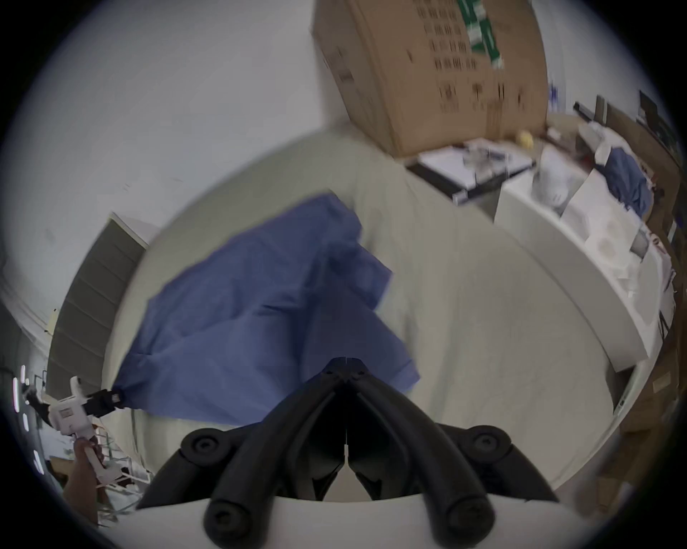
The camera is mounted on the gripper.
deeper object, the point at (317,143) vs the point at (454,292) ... The point at (317,143)
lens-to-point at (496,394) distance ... 13 cm
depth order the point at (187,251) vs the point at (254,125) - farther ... The point at (254,125)
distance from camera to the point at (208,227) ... 54 cm
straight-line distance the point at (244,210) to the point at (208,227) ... 17 cm
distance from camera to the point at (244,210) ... 50 cm
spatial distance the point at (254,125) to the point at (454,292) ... 101 cm
